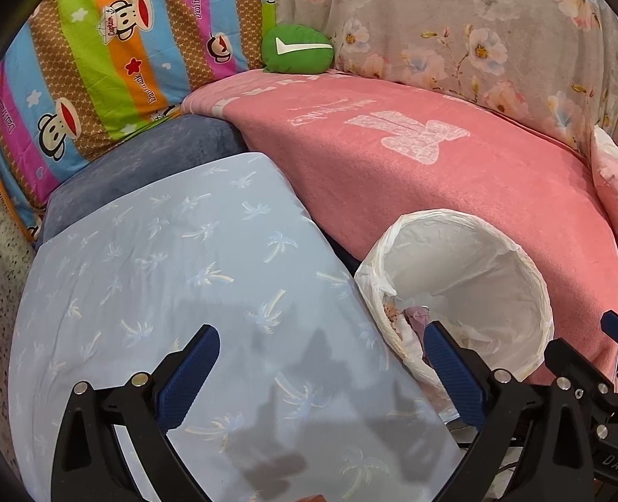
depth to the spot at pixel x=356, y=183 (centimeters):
43.4
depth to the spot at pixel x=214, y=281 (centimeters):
27.6
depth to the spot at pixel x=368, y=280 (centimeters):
24.5
